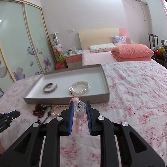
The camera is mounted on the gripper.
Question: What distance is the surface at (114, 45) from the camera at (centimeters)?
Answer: Roughly 169.7 centimeters

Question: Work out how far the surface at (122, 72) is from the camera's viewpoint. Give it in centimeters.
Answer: Roughly 32.8 centimeters

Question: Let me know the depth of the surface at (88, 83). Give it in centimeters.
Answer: Roughly 30.6 centimeters

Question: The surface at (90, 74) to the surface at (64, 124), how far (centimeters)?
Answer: Roughly 29.7 centimeters

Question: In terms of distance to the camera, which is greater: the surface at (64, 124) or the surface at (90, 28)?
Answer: The surface at (90, 28)

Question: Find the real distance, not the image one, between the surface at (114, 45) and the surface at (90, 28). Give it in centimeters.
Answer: Roughly 81.2 centimeters

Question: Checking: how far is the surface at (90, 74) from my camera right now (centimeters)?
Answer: Roughly 35.2 centimeters

